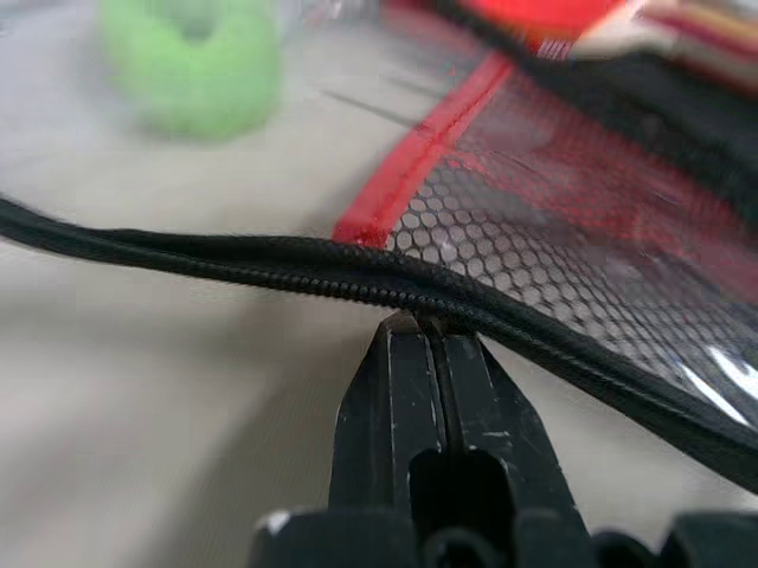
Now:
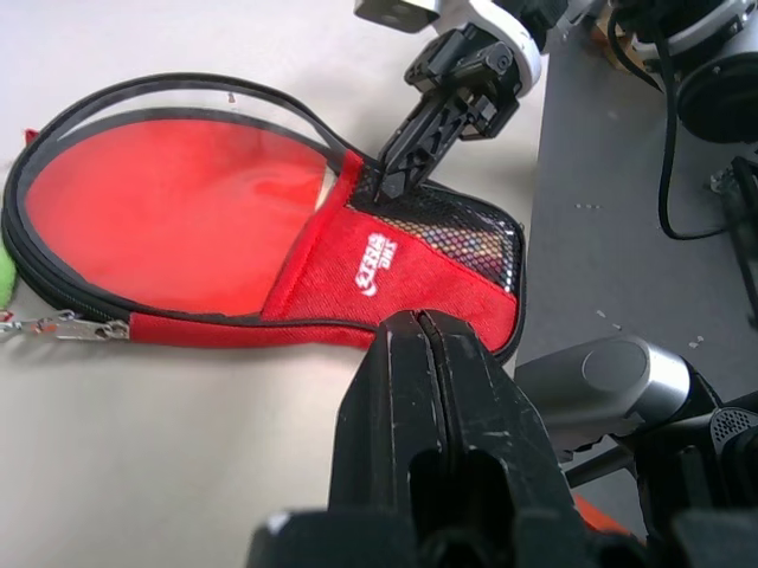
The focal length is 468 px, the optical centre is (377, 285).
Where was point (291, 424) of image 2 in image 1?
out of view
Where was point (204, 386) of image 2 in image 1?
out of view
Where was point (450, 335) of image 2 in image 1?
on the gripper
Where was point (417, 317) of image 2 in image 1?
on the gripper
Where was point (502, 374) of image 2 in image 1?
on the gripper
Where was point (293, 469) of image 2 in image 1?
out of view
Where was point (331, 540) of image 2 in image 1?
on the gripper
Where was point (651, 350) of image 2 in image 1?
out of view
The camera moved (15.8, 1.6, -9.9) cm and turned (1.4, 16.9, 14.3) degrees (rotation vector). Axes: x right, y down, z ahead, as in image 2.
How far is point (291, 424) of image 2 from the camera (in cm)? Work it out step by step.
Match in image 1: out of view, so can't triangulate
Depth by eye ≈ 19.2 cm
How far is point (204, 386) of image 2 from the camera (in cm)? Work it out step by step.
Match in image 1: out of view, so can't triangulate
Depth by eye ≈ 19.4 cm
